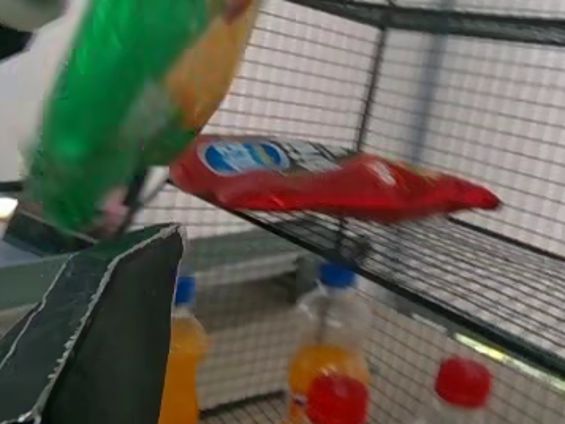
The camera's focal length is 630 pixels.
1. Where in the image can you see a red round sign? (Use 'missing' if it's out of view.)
missing
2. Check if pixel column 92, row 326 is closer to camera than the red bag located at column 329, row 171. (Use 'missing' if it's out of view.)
Yes
